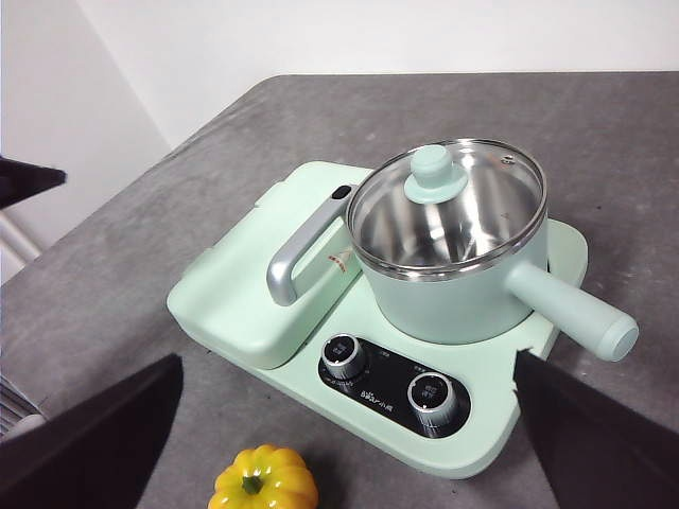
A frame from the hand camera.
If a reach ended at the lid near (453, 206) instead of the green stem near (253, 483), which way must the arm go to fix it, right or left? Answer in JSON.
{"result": "left"}
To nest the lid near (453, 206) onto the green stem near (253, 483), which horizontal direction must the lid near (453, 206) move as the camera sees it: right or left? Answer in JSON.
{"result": "left"}
